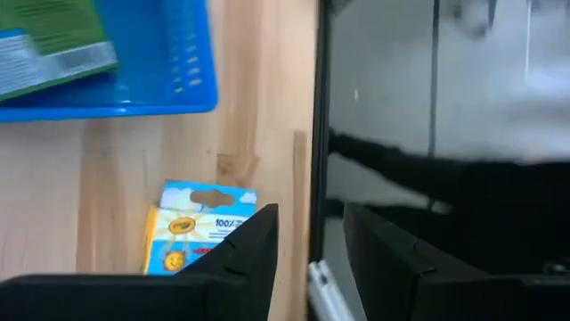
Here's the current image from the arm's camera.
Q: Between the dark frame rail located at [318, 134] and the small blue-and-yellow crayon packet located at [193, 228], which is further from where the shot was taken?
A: the dark frame rail
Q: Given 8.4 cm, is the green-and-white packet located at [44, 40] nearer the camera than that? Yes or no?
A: no
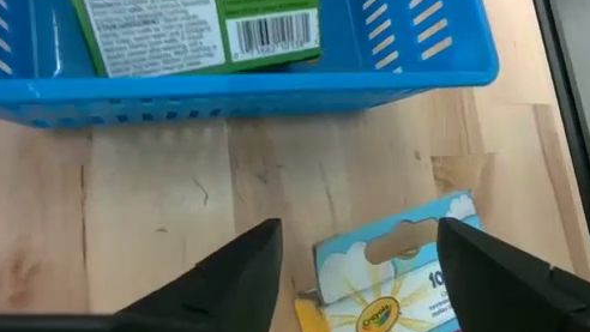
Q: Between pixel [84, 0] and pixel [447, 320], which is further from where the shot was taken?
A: pixel [447, 320]
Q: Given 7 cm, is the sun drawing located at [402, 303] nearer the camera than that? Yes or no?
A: no
